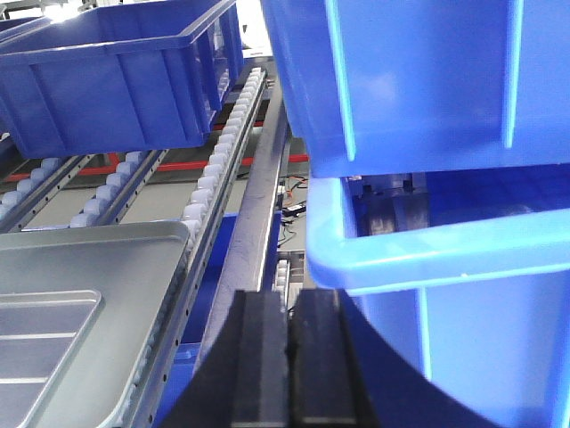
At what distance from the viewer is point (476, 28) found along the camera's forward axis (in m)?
0.196

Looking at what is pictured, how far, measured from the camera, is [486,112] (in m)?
0.213

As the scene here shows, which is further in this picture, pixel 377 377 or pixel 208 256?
pixel 208 256

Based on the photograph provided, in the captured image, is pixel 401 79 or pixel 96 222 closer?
pixel 401 79

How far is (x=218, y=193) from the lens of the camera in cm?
57.4

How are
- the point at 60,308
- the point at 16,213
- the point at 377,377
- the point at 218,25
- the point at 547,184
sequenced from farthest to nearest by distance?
1. the point at 218,25
2. the point at 16,213
3. the point at 547,184
4. the point at 60,308
5. the point at 377,377

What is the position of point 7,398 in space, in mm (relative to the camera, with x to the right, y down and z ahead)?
(-196, 140, 311)

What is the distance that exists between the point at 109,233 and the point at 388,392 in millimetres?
455

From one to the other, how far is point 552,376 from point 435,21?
0.177 metres

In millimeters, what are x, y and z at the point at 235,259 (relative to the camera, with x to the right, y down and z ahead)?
(-46, 54, 401)

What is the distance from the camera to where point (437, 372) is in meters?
0.213

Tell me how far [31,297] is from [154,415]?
169mm

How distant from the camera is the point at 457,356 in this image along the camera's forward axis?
20.8 cm

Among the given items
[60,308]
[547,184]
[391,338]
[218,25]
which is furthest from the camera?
[218,25]

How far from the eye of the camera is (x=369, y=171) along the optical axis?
0.776 ft

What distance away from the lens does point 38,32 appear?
30.53 inches

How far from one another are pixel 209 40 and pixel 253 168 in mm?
279

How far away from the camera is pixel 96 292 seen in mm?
399

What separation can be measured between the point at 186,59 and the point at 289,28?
45.9 cm

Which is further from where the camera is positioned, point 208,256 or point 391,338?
point 208,256

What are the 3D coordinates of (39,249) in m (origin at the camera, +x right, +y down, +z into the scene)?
(-0.268, 0.053, 0.482)

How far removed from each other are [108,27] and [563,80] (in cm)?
95.1

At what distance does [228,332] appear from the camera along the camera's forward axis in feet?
0.302
